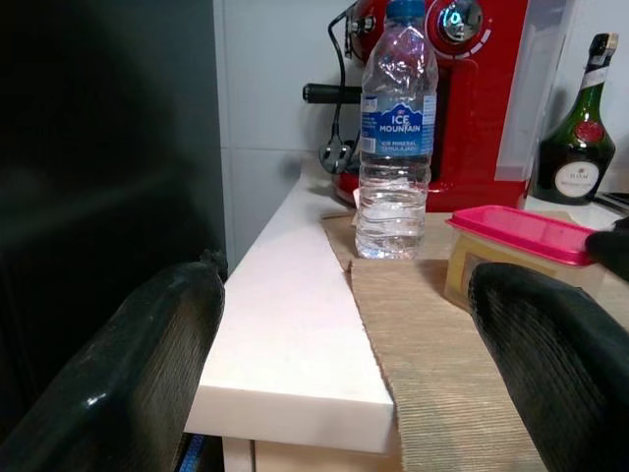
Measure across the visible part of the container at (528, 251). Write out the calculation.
Real size ~ 8.4 cm
Edge pixels: (450, 259), (585, 247)
Size in pixels = sqrt((585 - 450)**2 + (259 - 247)**2) = 136 px
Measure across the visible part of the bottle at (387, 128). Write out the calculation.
Real size ~ 5.8 cm
Edge pixels: (361, 127), (433, 131)
Size in pixels = sqrt((433 - 361)**2 + (131 - 127)**2) = 72 px
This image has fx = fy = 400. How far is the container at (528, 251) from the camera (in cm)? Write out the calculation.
Distance from the camera = focal length * real size / size in pixels = 400 * 8.4 / 136 = 24.7 cm
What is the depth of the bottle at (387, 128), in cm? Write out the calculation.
Distance from the camera = focal length * real size / size in pixels = 400 * 5.8 / 72 = 32.2 cm
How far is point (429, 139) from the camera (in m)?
0.326
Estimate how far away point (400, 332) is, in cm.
25.3
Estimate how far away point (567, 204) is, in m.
0.610
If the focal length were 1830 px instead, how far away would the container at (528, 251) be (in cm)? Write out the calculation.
Distance from the camera = focal length * real size / size in pixels = 1830 * 8.4 / 136 = 113.0 cm
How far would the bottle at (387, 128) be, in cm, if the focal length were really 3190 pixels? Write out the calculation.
Distance from the camera = focal length * real size / size in pixels = 3190 * 5.8 / 72 = 257.0 cm
